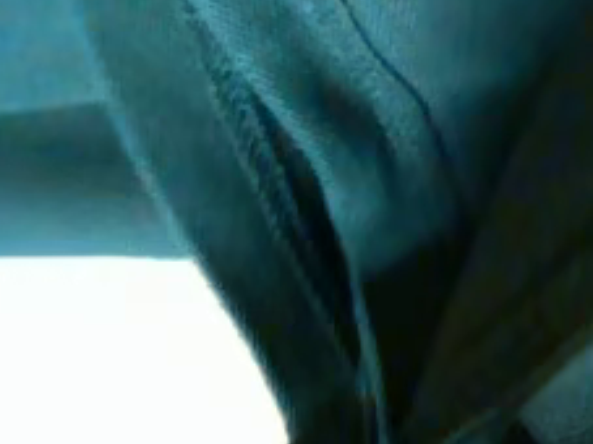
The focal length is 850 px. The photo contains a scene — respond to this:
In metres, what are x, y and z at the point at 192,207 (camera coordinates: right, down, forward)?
(-0.015, -0.002, 0.127)

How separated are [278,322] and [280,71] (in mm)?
39

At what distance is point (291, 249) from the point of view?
12.4 cm

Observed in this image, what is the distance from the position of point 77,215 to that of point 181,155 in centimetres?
5.7

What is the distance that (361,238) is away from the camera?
0.117 meters

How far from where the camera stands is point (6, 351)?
26.0 centimetres

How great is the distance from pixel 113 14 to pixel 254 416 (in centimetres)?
13.8

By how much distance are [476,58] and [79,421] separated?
200 mm

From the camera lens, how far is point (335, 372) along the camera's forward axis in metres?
0.125

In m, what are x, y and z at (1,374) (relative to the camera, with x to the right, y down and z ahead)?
(-0.085, 0.044, 0.268)

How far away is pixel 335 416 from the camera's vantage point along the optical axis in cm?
8.5

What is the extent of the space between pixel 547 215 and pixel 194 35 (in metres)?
0.054

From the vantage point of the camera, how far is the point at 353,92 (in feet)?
0.358

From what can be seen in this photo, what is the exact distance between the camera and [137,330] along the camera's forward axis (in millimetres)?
227

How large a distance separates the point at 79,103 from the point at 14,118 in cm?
1.6

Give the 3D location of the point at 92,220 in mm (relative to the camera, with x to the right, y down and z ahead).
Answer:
(-39, -1, 173)

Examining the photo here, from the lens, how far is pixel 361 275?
0.390ft

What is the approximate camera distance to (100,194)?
170 mm
